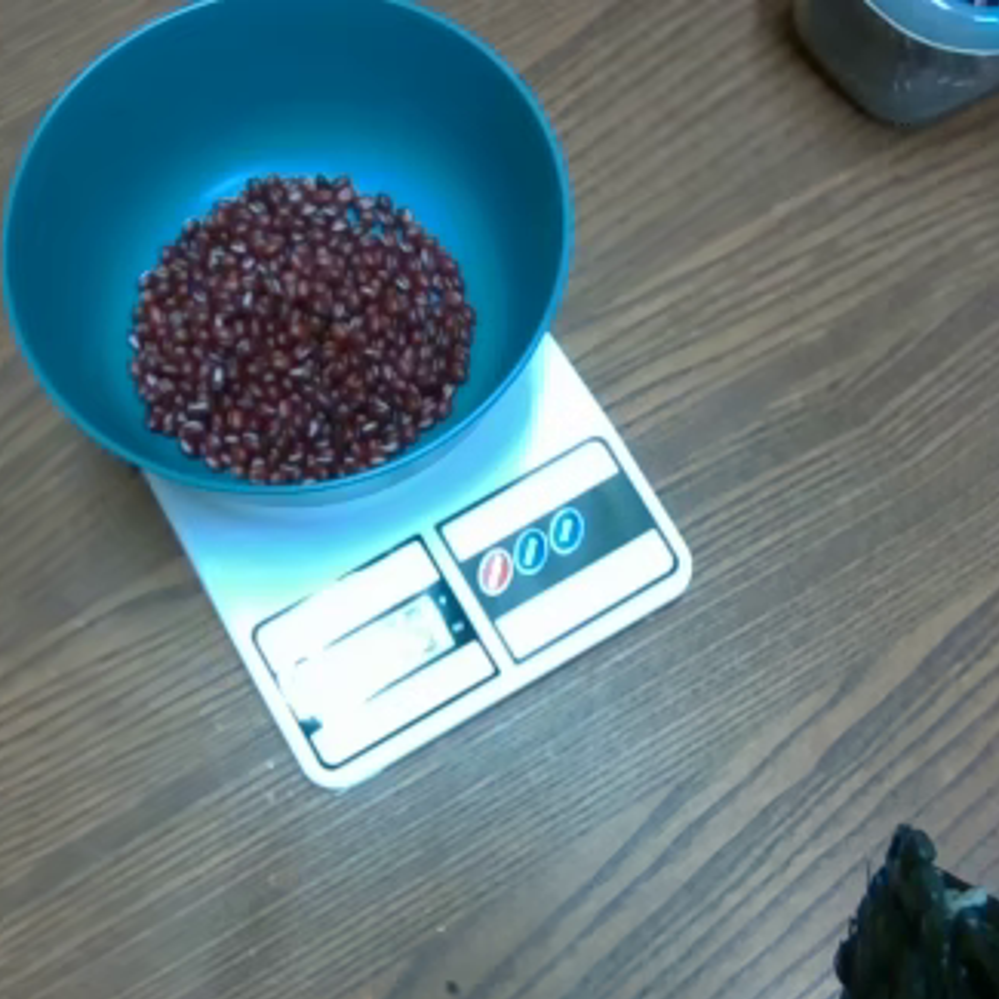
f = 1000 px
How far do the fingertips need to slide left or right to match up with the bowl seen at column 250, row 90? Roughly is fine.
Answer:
left: 5 cm
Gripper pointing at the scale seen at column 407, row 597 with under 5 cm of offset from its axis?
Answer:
no
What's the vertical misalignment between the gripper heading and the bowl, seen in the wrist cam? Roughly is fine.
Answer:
up: 7 cm
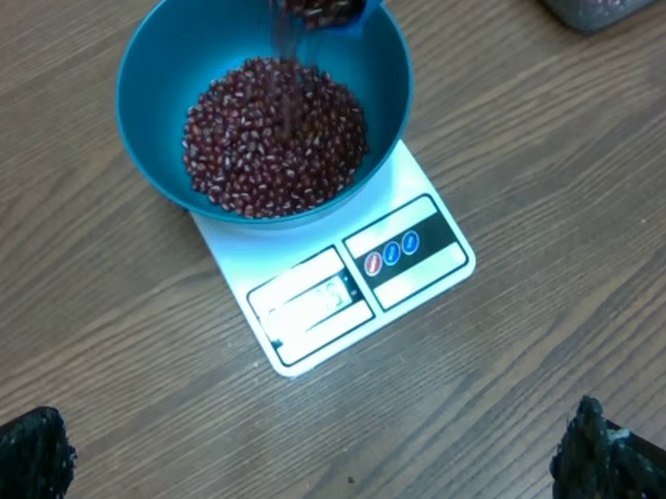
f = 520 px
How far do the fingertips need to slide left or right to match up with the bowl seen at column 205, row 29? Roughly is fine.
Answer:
left: 8 cm
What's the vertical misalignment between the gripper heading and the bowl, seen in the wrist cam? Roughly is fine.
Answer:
up: 6 cm
